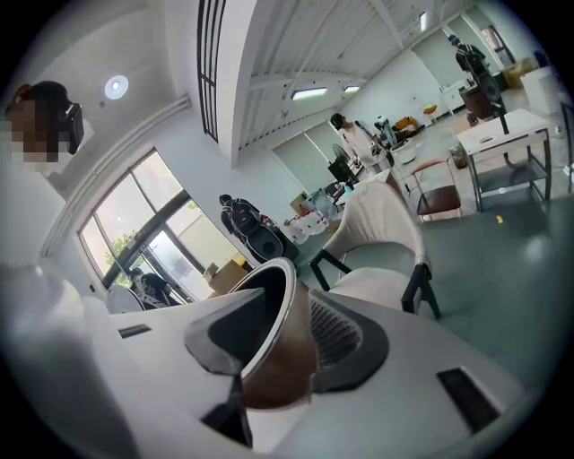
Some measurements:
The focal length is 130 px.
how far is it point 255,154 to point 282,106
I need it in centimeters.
It's about 138.3 cm.
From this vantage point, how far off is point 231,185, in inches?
About 119.4 in from the camera.
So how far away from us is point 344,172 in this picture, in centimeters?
361.3 cm or so.
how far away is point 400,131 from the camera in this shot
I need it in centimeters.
Estimated at 348.7 cm.
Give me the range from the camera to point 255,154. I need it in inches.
Estimated at 131.0 in.
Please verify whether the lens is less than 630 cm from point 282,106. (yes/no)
Yes
